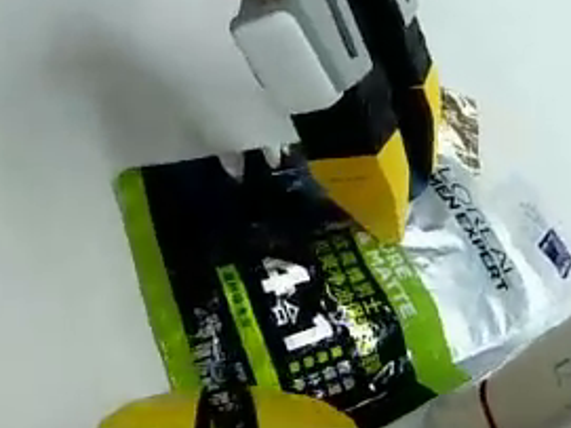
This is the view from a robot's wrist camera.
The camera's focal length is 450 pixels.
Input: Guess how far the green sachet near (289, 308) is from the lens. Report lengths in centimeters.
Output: Somewhere near 14.5 cm.
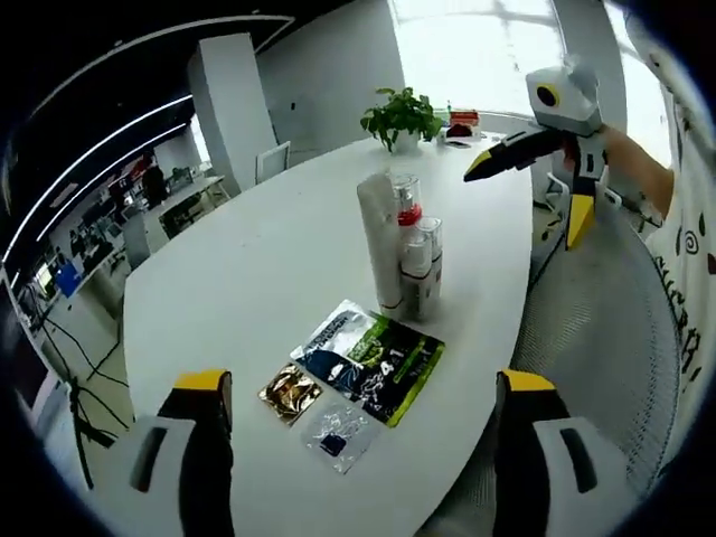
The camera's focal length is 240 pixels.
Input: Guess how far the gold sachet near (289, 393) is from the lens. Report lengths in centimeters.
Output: Somewhere near 24.3 cm.
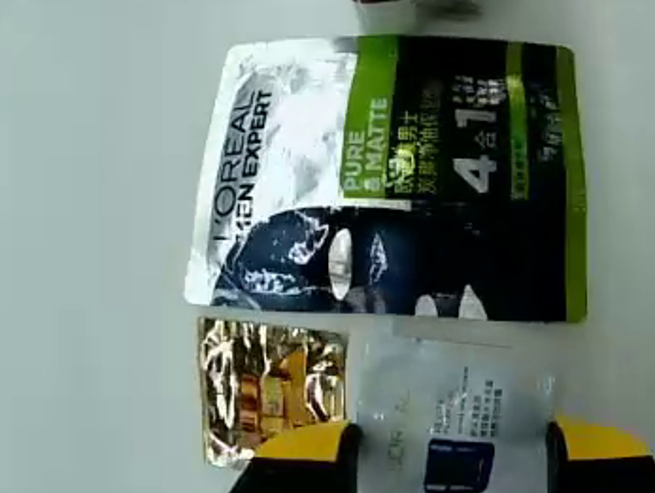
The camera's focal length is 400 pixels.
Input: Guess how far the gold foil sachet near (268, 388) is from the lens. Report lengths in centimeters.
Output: Somewhere near 15.0 cm.
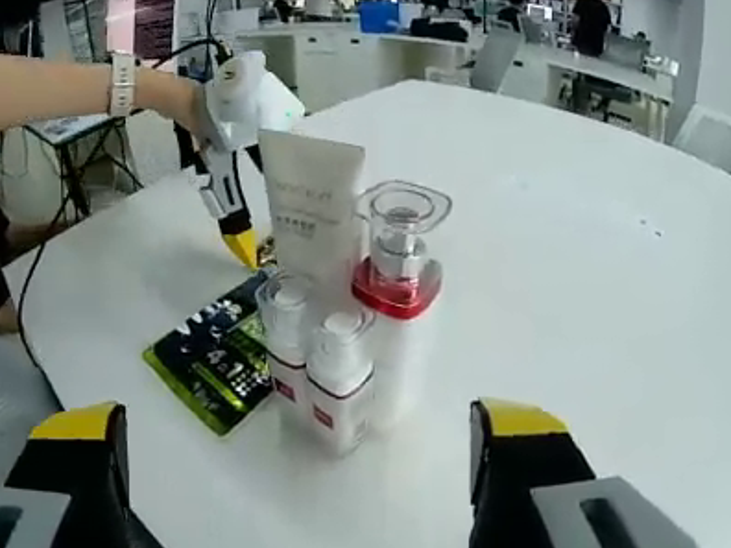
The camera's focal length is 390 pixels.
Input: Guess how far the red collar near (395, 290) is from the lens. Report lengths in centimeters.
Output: Somewhere near 17.9 cm.
